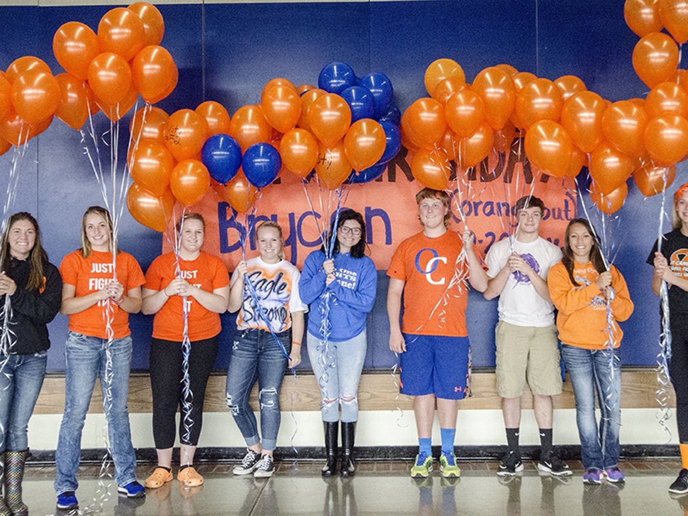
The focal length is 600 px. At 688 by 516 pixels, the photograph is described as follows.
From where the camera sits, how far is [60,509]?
2.76 metres

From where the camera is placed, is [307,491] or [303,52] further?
[303,52]

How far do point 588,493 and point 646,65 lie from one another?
2080 millimetres

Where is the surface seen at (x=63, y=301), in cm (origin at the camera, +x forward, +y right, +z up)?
(282, -133, -21)

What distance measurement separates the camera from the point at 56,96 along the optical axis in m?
2.68

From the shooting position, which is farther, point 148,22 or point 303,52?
point 303,52

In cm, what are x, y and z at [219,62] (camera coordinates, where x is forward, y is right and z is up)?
(360, -76, 119)

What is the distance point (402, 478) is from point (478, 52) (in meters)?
2.50

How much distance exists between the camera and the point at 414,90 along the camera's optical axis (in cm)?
359

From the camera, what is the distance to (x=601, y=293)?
9.93 feet

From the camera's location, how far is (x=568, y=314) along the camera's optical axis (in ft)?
9.97

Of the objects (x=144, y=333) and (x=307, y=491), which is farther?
(x=144, y=333)

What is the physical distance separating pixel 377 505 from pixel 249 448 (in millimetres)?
853

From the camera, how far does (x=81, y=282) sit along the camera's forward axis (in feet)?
9.43

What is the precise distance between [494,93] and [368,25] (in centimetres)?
110

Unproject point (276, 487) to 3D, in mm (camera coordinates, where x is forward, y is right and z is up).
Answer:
(3043, -347, -1172)

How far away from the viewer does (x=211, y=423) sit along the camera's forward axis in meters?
3.50

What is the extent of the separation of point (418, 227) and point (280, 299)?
0.94 meters

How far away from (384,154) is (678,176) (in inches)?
70.2

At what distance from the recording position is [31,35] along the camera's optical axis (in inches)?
141

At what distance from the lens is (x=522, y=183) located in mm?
3545
